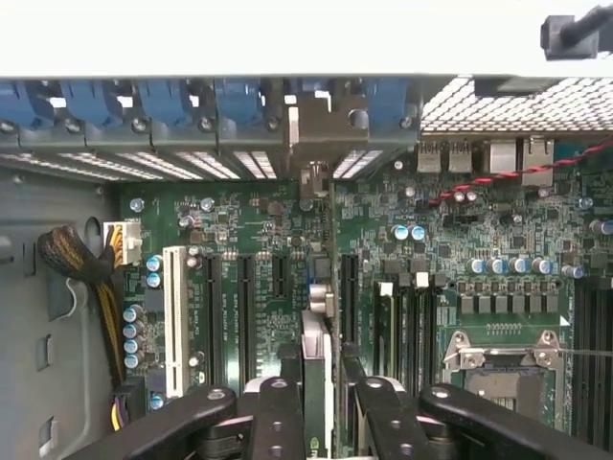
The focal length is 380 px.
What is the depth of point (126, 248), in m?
0.202
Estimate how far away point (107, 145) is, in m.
0.115
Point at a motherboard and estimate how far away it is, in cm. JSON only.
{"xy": [452, 289], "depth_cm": 22.8}
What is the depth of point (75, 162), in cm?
14.4
